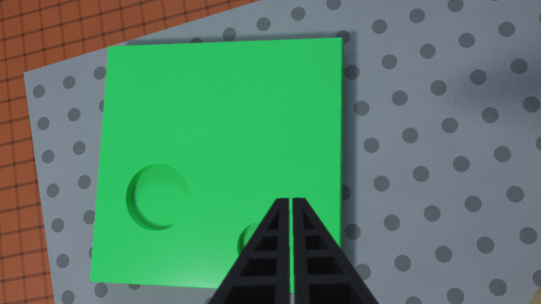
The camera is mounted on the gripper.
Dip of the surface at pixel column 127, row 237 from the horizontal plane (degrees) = 0
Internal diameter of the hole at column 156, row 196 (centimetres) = 3.9
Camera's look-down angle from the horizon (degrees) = 75
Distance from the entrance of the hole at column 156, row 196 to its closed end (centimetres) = 0.6
